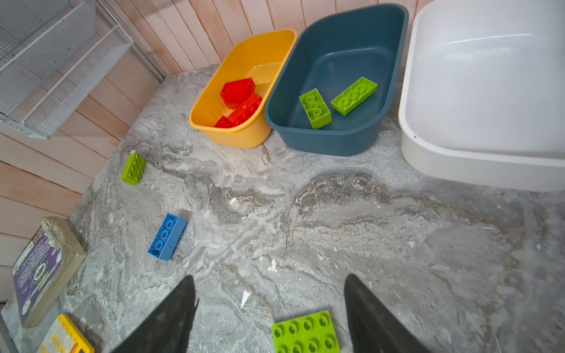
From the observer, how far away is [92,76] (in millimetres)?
529

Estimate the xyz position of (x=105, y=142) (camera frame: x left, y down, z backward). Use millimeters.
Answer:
(537, -96, -640)

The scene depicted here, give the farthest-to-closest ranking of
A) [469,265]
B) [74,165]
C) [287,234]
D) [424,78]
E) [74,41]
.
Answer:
[74,165]
[74,41]
[424,78]
[287,234]
[469,265]

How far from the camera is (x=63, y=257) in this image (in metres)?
0.389

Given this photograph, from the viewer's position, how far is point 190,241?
1.080 ft

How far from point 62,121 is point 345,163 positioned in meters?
0.637

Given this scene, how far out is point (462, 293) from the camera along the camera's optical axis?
0.178 metres

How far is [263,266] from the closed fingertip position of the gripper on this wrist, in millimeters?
179

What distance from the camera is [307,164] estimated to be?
0.311 metres

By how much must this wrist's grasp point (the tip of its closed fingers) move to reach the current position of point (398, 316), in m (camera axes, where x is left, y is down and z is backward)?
(-0.121, 0.076, -0.093)

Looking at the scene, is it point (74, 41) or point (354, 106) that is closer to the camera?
point (354, 106)

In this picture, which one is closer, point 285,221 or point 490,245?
point 490,245

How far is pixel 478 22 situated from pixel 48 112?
2.673 ft

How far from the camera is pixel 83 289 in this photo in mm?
375

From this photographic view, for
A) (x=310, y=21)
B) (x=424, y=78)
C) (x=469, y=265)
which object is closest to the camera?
(x=469, y=265)

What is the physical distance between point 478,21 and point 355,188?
0.901 feet

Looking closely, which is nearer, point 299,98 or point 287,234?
point 287,234

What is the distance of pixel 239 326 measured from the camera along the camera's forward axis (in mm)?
238

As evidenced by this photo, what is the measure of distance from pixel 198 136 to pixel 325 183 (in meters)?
0.326

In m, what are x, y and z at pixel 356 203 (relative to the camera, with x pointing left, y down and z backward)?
(-0.110, 0.035, -0.253)

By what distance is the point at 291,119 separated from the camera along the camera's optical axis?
1.156 feet

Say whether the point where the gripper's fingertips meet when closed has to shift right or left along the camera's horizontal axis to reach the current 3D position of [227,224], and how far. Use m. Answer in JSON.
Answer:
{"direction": "left", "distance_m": 0.070}

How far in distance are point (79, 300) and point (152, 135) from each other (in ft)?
1.248

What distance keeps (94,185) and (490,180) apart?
0.799m

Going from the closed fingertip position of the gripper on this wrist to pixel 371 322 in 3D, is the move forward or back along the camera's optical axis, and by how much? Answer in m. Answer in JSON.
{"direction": "back", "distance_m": 0.025}

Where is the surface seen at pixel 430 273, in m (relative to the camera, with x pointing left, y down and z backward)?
(-0.157, 0.091, -0.194)

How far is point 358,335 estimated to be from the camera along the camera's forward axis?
8.3 cm
